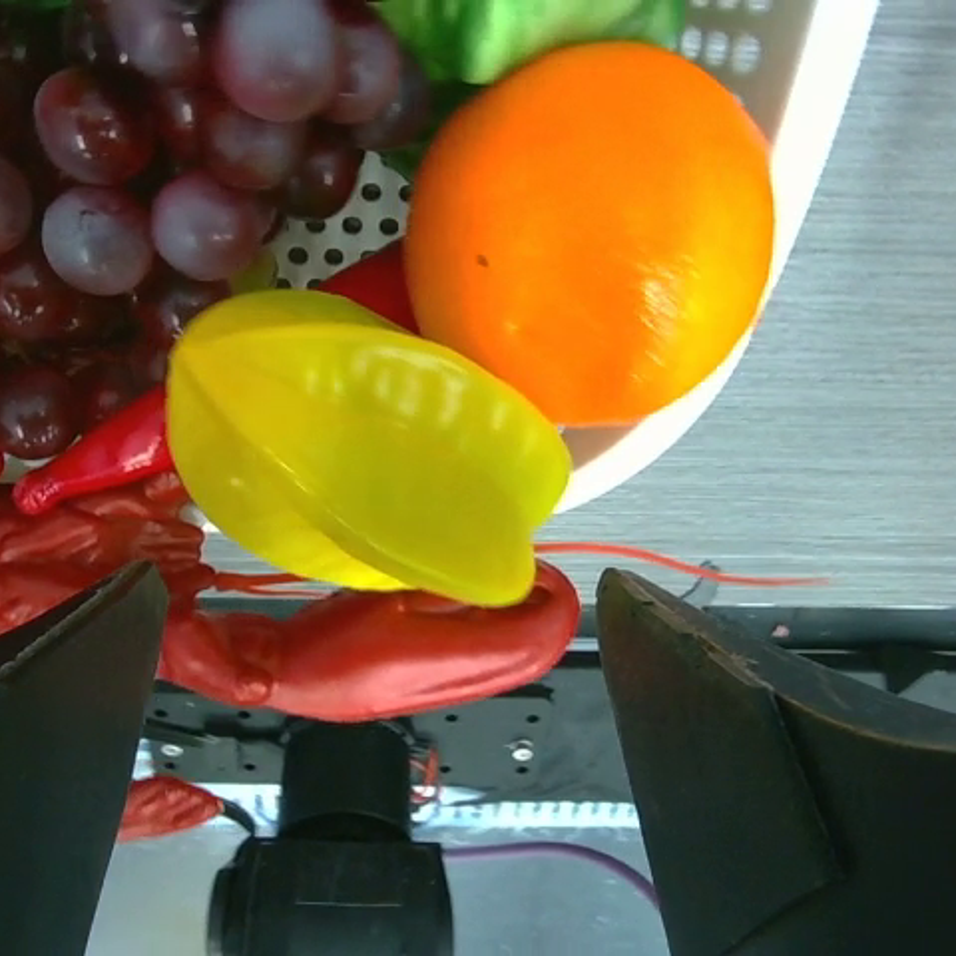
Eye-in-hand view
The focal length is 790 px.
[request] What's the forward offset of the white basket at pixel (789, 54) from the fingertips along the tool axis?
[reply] 0.086 m more.
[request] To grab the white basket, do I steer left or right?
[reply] The answer is right.
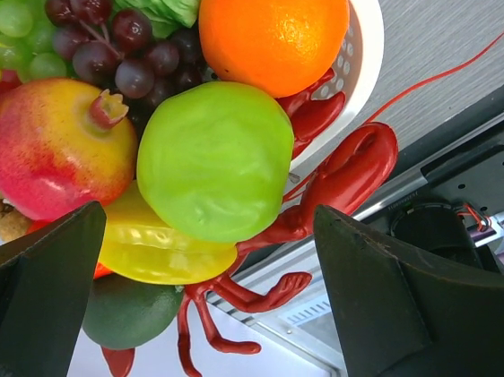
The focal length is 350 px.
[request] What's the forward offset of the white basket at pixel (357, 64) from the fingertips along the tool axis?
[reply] 0.093 m more.
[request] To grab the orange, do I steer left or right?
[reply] The answer is right.
